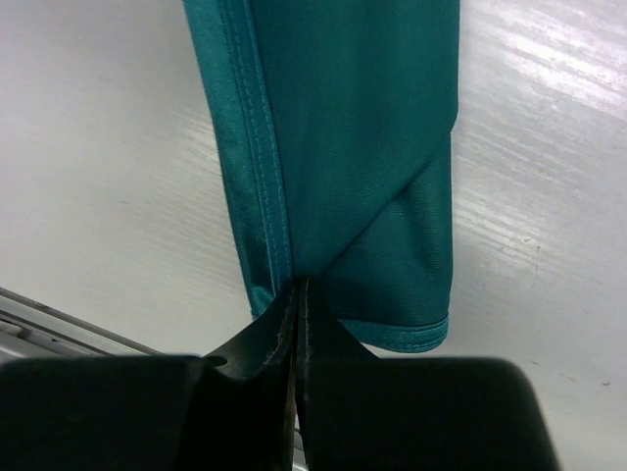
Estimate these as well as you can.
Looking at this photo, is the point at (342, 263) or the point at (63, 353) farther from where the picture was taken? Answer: the point at (63, 353)
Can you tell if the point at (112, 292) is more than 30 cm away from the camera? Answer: nope
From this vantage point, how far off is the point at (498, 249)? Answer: 14.6 cm
